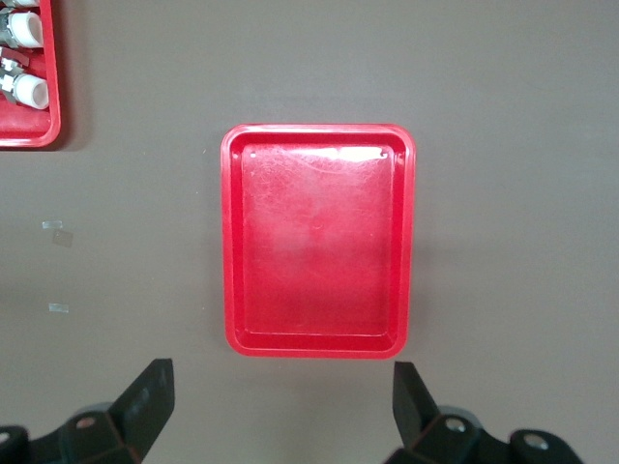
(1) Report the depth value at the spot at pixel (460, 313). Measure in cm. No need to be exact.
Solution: 56
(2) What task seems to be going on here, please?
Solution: It looks like the gripper may be moving the metal and white fittings from one red tray to the other, though no part is being held at the moment.
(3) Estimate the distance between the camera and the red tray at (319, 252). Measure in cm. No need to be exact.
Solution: 56
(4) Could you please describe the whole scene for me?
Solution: The view looks down on a plain grey surface with an empty red tray near the middle. Part of another red tray, holding metal and white fittings, shows in the upper left corner. Two black gripper fingers reach in from the bottom edge, and a few small bits of tape are stuck to the surface on the left.
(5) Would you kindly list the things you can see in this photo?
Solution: I can see two red trays, some metal and white fittings, small bits of tape, a grey surface and two black gripper fingers.
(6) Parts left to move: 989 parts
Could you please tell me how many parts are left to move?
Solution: There are 989 parts left to move.
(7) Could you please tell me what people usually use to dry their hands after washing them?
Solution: A towel
